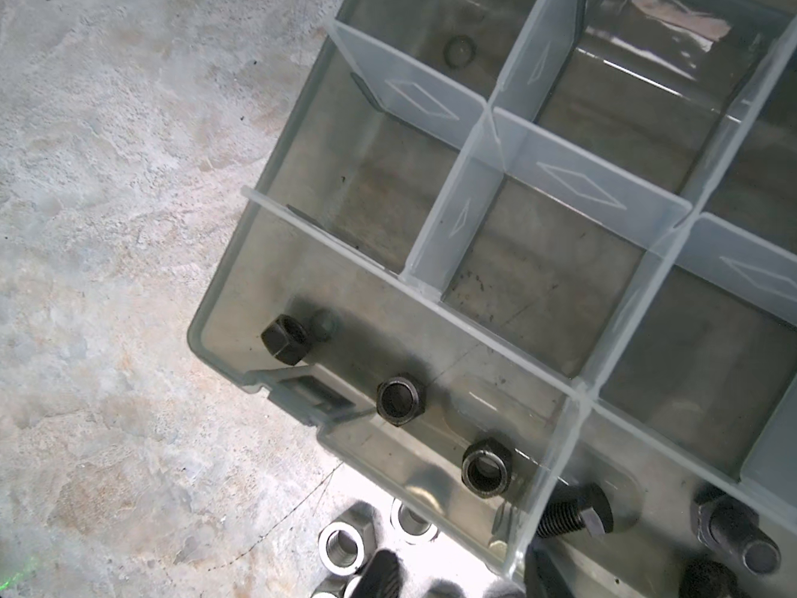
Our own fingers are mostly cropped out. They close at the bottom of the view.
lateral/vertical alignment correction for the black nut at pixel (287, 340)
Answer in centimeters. Left by 7.6 cm; up by 0.4 cm.
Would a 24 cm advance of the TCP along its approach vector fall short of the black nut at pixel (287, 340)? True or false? False.
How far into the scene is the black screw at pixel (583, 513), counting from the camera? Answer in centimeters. Roughly 15.8 cm.
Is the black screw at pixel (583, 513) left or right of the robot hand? Right.
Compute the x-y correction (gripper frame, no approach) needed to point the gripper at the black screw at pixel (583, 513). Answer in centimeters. Right by 5.1 cm; down by 3.9 cm.
